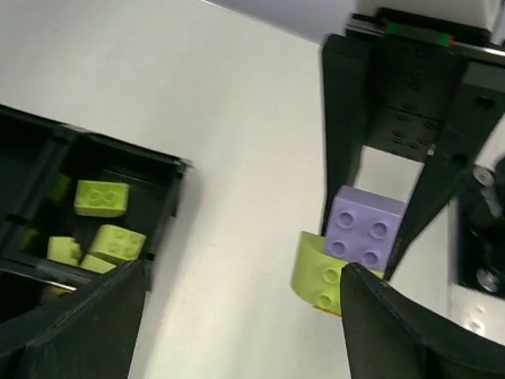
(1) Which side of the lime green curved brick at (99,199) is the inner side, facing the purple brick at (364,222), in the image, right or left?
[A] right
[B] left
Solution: A
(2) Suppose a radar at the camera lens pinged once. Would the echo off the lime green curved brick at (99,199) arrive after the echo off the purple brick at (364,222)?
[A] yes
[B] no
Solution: A
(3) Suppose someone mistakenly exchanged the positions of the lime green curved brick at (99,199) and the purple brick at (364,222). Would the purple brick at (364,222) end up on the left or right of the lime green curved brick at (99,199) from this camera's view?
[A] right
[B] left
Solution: B
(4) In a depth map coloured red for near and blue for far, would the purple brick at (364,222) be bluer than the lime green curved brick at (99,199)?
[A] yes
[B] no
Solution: B
